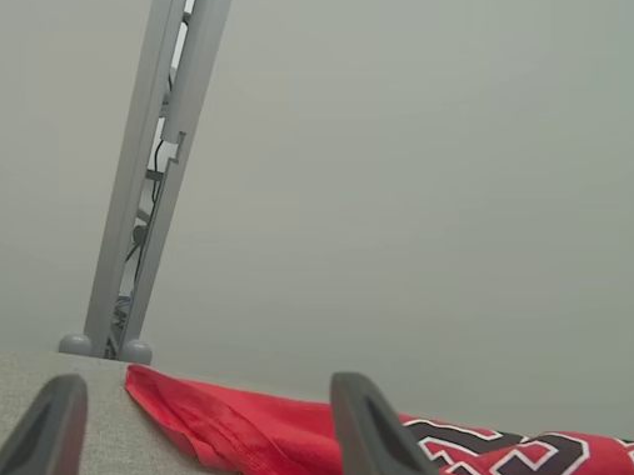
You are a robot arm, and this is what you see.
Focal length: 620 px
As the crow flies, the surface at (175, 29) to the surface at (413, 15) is 260 mm.
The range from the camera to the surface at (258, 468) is 325 mm.
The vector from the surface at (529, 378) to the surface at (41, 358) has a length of 755 mm.
